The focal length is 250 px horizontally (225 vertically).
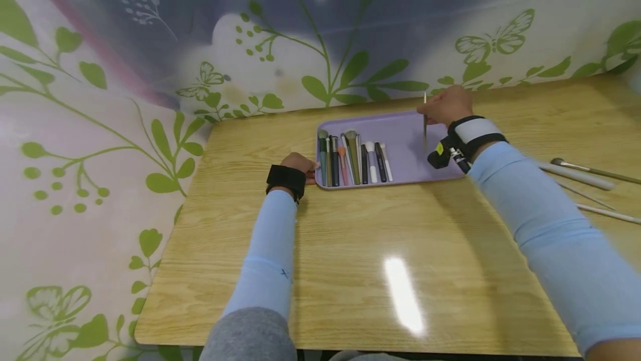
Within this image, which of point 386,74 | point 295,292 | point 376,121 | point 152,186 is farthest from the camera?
point 376,121

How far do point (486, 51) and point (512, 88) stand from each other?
199 millimetres

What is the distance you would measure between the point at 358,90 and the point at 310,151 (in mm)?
193

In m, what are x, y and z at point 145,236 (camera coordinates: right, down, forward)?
(-0.322, 0.114, 0.463)

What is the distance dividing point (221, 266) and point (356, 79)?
0.51 metres

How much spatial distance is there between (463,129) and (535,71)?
0.31 metres

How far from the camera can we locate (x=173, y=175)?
1.757 ft

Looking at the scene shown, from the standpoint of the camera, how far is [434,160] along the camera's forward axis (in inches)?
16.18

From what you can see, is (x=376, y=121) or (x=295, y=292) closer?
(x=295, y=292)

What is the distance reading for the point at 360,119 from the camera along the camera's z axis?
2.015 feet

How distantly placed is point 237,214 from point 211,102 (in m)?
0.34

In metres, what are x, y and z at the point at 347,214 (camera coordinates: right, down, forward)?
(0.053, 0.073, 0.486)

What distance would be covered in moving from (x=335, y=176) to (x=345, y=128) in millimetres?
148

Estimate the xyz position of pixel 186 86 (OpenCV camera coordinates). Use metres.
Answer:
(-0.301, -0.235, 0.566)

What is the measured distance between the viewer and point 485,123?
344 mm

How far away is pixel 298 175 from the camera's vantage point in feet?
1.44

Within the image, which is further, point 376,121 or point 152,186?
point 376,121

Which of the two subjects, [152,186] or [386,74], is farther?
[386,74]

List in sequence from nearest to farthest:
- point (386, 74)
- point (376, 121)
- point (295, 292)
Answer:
1. point (295, 292)
2. point (386, 74)
3. point (376, 121)

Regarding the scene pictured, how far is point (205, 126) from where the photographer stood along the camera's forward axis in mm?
672

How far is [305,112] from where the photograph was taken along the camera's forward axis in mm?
689

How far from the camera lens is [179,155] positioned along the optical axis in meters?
0.57

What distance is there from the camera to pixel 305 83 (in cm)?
57.8
